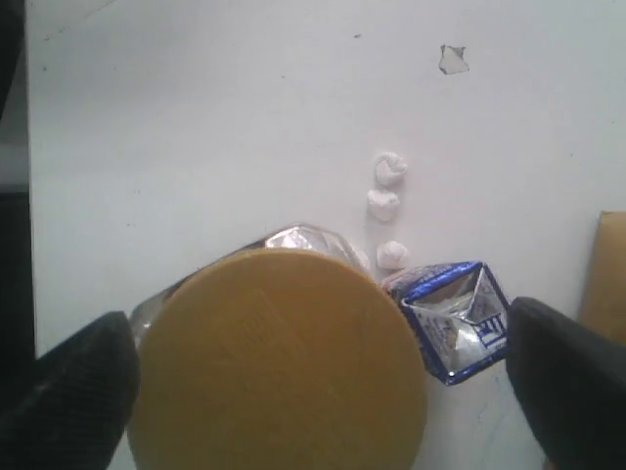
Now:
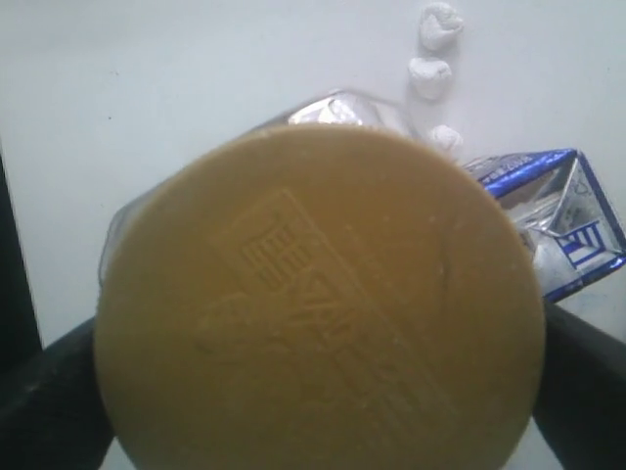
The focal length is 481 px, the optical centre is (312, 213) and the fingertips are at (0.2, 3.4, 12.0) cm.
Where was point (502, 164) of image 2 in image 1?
[432, 270]
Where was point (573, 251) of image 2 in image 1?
[484, 335]
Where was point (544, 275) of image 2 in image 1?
[464, 353]
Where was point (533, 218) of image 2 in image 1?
[455, 310]
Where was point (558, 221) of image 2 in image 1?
[473, 313]
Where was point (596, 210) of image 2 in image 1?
[498, 305]
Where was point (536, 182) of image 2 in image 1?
[455, 284]
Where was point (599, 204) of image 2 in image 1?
[500, 301]
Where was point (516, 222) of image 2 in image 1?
[442, 312]
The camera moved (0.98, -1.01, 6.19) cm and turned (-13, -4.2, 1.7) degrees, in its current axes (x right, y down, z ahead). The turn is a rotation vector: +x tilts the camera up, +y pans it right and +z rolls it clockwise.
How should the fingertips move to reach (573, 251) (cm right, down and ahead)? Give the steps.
Same point in image 1: (484, 335)
Lens distortion: small
With the camera's turn undone = (484, 335) rotated by (13, 4.2, -1.7) degrees = (521, 220)
Shift in x = 521 - 573 = -52 px
Pixels from centre = 521 - 312 = 209 px
Depth = (focal length · move right - pixels from centre · move ahead) / shift = (481 · 0.98 - 209 · 6.19) / (-52) = (471.38 - 1293.71) / (-52) = -822.33 / (-52) = 15.8 cm
Right of the camera = (x - centre x) · depth / focal length = (573 - 312) · 15.8 / 481 = 8.6 cm
Down from the camera = (y - centre y) · depth / focal length = (251 - 213) · 15.8 / 481 = 1.2 cm
Offset = (right, down, depth) - fingertips = (8.6, 1.2, 15.8) - (0.2, 3.4, 12.0) = (8.4, -2.2, 3.8) cm
If I closed now, would that point be between the fingertips? no
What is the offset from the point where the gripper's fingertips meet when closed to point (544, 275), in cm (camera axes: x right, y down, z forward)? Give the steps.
Same point in image 1: (464, 353)
Lens distortion: small
With the camera's turn undone = (464, 353) rotated by (13, 4.2, -1.7) degrees = (500, 237)
Shift in x = 500 - 544 = -44 px
Pixels from centre = 500 - 312 = 188 px
Depth = (focal length · move right - pixels from centre · move ahead) / shift = (481 · 0.98 - 188 · 6.19) / (-44) = (471.38 - 1163.72) / (-44) = -692.34 / (-44) = 15.7 cm
Right of the camera = (x - centre x) · depth / focal length = (544 - 312) · 15.7 / 481 = 7.6 cm
Down from the camera = (y - centre y) · depth / focal length = (275 - 213) · 15.7 / 481 = 2.0 cm
Offset = (right, down, depth) - fingertips = (7.6, 2.0, 15.7) - (0.2, 3.4, 12.0) = (7.4, -1.4, 3.7) cm
If I closed now, would that point be between the fingertips? no
